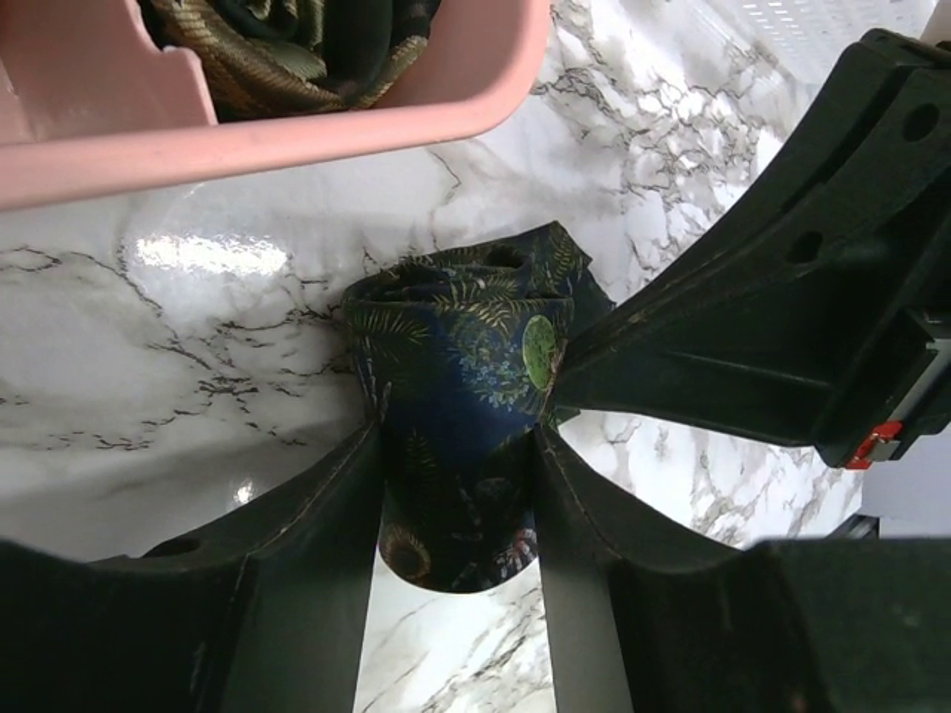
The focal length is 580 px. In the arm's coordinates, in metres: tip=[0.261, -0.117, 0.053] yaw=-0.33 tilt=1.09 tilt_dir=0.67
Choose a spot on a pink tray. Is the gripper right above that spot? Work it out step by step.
Pink tray: at (104, 112)
Where the gripper would land: (454, 436)
Error right in the picture ~ -0.079 m
Error up in the picture ~ 0.058 m
Picture right, in the arm's axes = (cos(yaw), sin(yaw)) = (cos(-0.33), sin(-0.33)) = (0.946, -0.324)
Picture up, in the arm's axes = (-sin(yaw), cos(yaw)) = (0.324, 0.946)
Move = error right * picture right + error up * picture up = -0.079 * (0.946, -0.324) + 0.058 * (0.324, 0.946) = (-0.056, 0.080) m
Target = tip + move = (0.261, -0.117) + (-0.056, 0.080) = (0.205, -0.037) m
Distance to move = sqrt((-0.056)**2 + 0.080**2) = 0.098 m
Lined up (within 0.02 m)? 0.098 >= 0.02, so no
